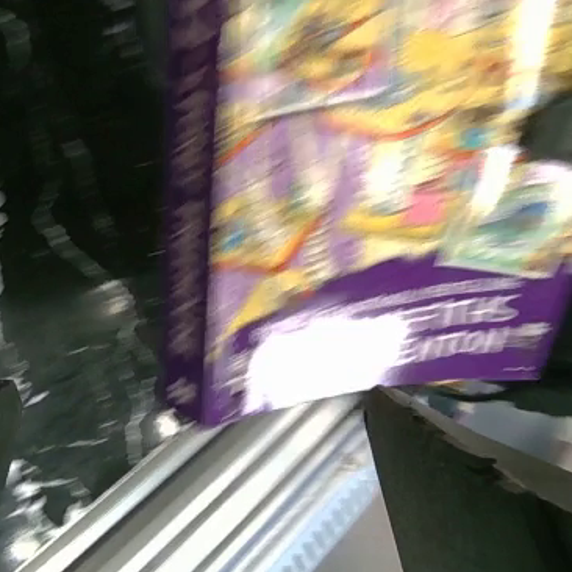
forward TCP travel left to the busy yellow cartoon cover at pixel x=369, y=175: 60 millimetres
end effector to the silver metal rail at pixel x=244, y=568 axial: 44 millimetres
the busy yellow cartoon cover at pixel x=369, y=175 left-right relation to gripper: right
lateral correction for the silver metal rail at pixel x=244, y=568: right: 29 millimetres
